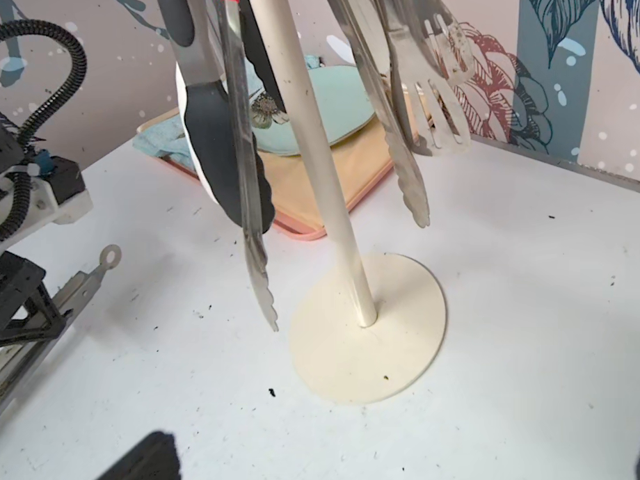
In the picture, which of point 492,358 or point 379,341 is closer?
point 492,358

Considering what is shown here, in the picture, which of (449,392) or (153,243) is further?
(153,243)

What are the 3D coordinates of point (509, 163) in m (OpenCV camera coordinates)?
(0.216, -0.081, 0.498)

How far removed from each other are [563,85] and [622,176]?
0.113 meters

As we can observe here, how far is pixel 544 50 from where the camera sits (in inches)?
18.13

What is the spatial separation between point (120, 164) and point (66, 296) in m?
0.259

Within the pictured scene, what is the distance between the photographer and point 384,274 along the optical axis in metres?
0.448

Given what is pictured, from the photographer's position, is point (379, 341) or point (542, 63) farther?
point (542, 63)

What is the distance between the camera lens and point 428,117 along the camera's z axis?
268 mm

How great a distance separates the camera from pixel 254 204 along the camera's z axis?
26.6 centimetres

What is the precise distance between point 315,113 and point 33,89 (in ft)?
1.987

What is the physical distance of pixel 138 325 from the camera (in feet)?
1.661

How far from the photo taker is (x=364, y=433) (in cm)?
36.4

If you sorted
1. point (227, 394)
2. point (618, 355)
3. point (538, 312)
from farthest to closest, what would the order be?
1. point (227, 394)
2. point (538, 312)
3. point (618, 355)

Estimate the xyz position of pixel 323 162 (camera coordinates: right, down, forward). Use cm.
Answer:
(0.5, -4.7, 30.0)

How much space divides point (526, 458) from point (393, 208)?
263 millimetres

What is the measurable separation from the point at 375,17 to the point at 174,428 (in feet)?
1.116

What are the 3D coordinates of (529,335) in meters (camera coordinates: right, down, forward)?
(0.172, 0.073, 0.367)

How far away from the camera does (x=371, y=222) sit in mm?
502

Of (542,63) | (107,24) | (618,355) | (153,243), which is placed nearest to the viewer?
(618,355)

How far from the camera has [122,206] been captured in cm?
64.7

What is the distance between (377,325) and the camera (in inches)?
16.33

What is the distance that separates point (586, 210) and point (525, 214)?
5.9cm
